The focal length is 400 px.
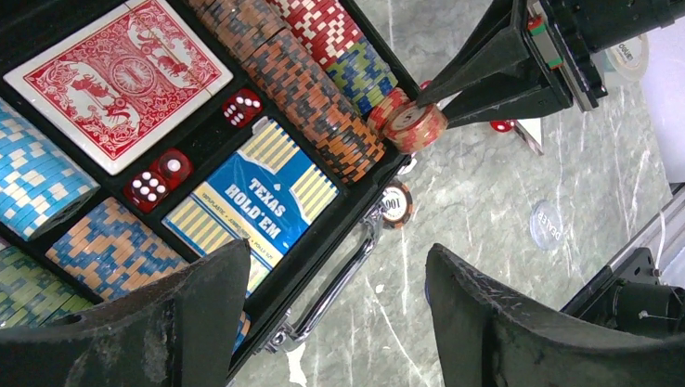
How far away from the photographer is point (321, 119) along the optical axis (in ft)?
0.827

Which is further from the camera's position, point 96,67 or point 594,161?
point 594,161

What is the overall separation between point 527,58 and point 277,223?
0.186 meters

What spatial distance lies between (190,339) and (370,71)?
216 millimetres

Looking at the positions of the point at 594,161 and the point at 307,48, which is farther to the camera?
the point at 594,161

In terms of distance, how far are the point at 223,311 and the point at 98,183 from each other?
132 mm

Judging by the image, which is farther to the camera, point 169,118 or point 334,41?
point 334,41

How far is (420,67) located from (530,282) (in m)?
0.240

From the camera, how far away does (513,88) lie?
25.5cm

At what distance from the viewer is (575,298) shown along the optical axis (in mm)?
436

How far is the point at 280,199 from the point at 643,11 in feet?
0.743

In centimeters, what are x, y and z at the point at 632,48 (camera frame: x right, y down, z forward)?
(34.1, -17.0, 46.1)

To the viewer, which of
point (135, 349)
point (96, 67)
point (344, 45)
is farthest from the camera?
point (344, 45)

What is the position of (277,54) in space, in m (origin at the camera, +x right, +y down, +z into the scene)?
(-0.038, -0.082, 0.240)

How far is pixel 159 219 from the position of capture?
21.8cm

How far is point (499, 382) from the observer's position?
0.072m

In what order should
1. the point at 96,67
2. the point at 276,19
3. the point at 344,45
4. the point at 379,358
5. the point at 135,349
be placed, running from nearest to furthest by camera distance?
1. the point at 135,349
2. the point at 96,67
3. the point at 276,19
4. the point at 344,45
5. the point at 379,358

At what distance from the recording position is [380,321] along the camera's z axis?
1.018 feet

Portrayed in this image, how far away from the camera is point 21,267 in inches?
6.98

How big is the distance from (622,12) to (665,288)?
0.347 m

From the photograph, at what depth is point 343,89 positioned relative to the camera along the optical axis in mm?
275

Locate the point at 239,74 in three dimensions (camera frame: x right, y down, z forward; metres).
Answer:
(-0.063, -0.073, 0.249)

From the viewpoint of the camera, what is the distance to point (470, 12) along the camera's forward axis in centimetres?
39.4
